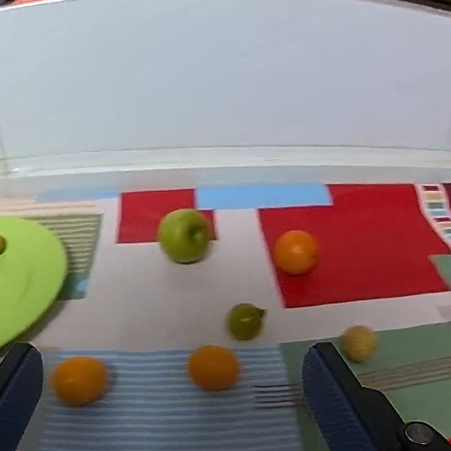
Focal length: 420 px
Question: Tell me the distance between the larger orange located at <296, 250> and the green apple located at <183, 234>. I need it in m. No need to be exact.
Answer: It's about 0.10 meters.

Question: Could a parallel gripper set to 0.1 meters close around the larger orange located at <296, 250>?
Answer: Yes

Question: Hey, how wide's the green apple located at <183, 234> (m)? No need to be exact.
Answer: Around 0.05 meters, I'd say.

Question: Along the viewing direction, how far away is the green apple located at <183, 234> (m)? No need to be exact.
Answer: 0.38 meters, roughly.

